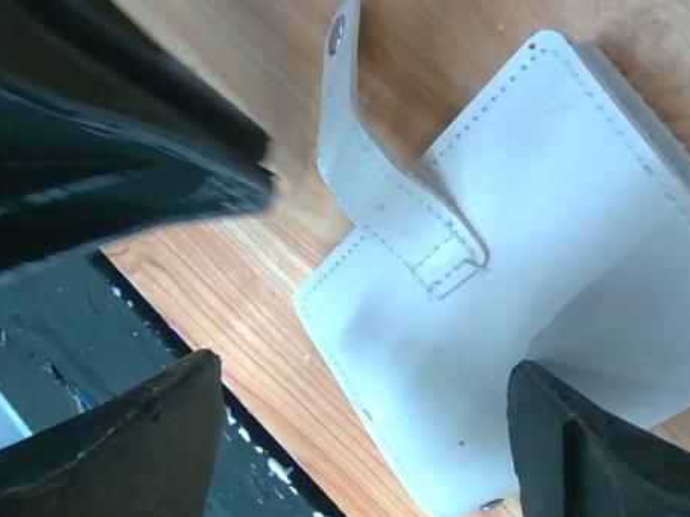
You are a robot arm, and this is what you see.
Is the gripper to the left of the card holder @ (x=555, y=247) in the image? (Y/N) Y
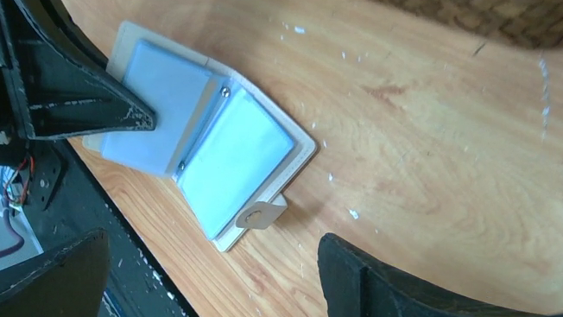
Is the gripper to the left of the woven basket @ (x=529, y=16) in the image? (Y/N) Y
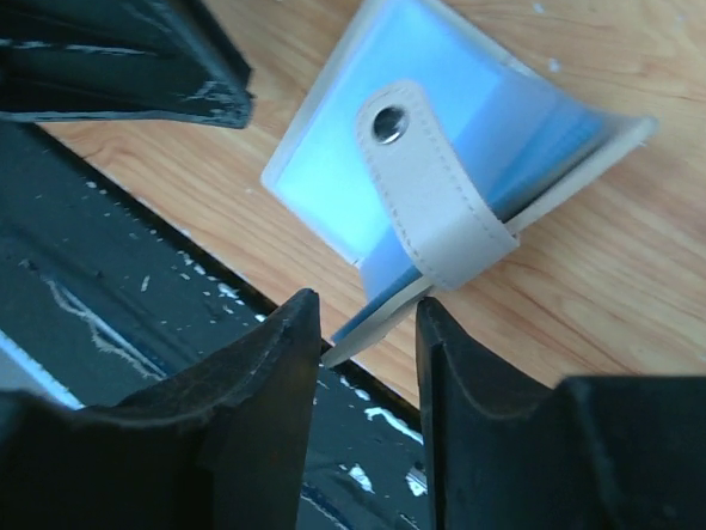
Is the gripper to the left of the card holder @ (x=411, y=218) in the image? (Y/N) Y
